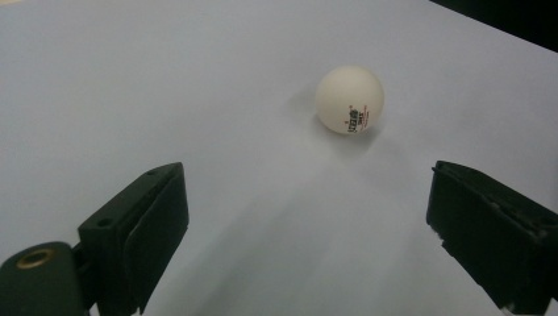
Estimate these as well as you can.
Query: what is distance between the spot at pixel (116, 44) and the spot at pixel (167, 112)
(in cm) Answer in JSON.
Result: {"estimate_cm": 8.3}
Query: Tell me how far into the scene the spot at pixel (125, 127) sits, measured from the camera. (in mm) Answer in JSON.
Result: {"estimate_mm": 163}
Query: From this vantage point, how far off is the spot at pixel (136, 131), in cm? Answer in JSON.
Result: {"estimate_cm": 16.3}
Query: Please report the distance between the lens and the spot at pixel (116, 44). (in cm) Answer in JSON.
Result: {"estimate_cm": 20.8}
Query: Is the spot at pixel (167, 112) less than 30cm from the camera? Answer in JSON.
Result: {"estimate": true}
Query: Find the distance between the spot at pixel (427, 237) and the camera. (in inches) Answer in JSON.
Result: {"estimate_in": 5.7}
